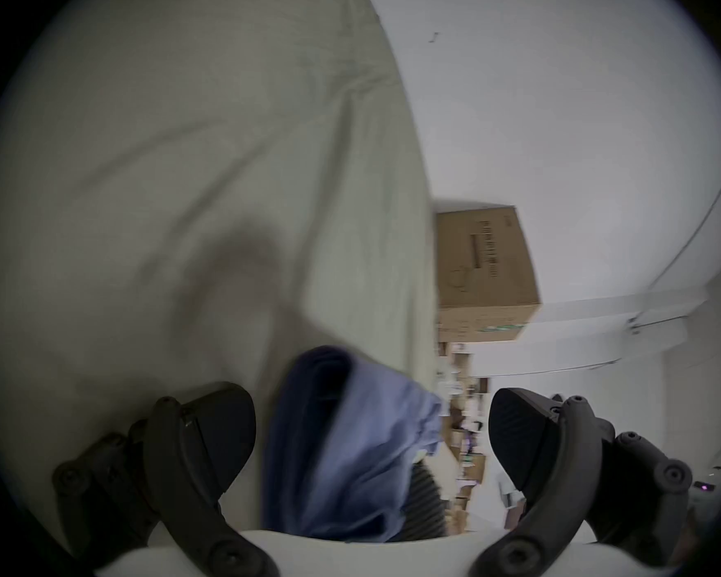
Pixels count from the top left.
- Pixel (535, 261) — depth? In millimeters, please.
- Approximately 1439 mm.
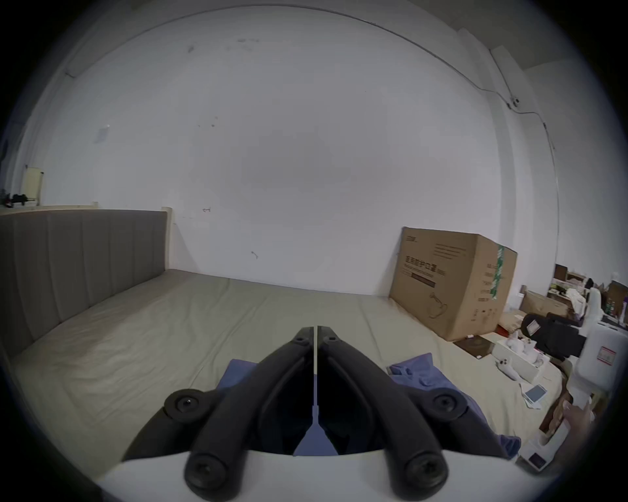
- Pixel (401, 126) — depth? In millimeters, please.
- Approximately 1057 mm.
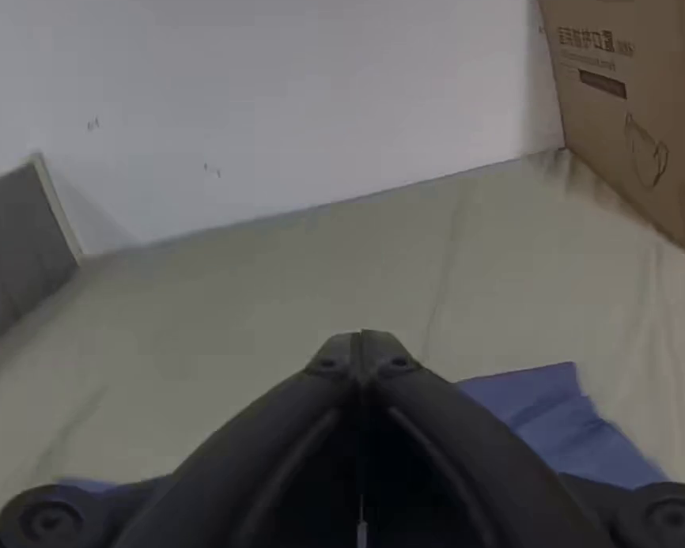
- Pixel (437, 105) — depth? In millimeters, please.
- Approximately 1018 mm.
